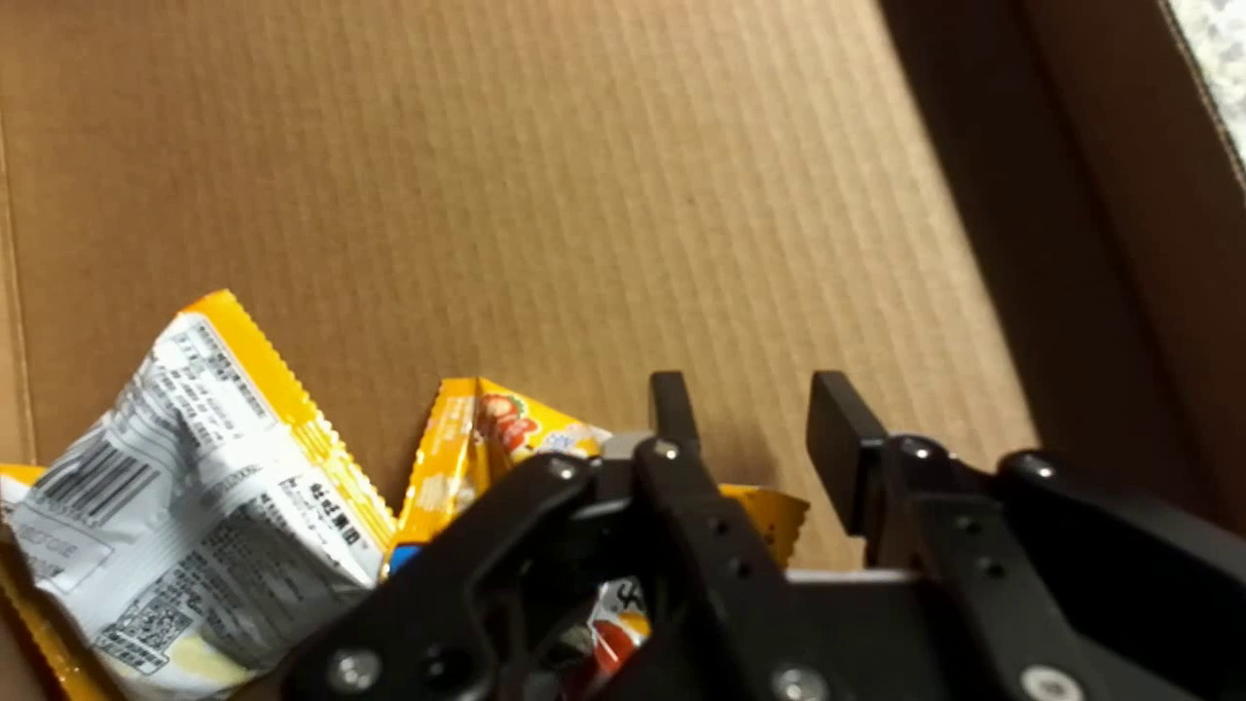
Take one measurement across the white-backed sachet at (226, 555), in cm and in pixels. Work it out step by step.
True span ≈ 7.6 cm
Endpoints: (110, 409), (295, 642)
Apparent span = √((295 − 110)² + (642 − 409)²) = 298 px
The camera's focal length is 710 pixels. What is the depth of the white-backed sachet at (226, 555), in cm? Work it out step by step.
Distance from the camera = focal length × true span ÷ apparent span = 710 × 7.6 ÷ 298 = 18.1 cm
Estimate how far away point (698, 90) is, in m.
0.211
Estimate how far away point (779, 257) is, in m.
0.199
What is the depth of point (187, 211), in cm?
22.9
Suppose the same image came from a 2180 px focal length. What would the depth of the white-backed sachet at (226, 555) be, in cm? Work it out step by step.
Distance from the camera = focal length × true span ÷ apparent span = 2180 × 7.6 ÷ 298 = 55.6 cm
